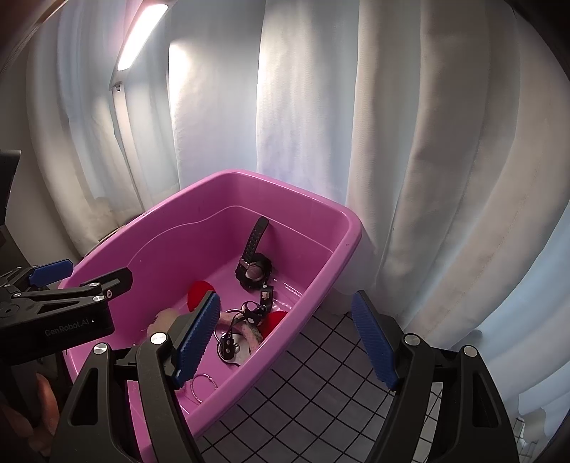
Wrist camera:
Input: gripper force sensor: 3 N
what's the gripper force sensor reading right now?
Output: 3 N
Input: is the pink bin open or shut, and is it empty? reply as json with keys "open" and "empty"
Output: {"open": true, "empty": false}
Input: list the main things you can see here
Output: pink bin, black cables, red items, pale curtains, gridded surface, gripper fingers, a hand
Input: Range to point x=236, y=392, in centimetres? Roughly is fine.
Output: 12
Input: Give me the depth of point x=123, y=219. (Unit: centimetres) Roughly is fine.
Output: 55
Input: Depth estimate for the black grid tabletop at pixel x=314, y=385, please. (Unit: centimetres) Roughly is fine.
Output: 29
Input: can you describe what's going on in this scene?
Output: a big pink bin is sitting tilted in the view, with some black cables, red items and other odds and ends inside. it's on a grey surface with a dark grid of lines, with pale curtains hanging behind it. black gripper fingers stick in from the bottom, and part of someone's hand shows at the lower left.
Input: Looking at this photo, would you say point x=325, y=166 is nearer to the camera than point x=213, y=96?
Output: yes
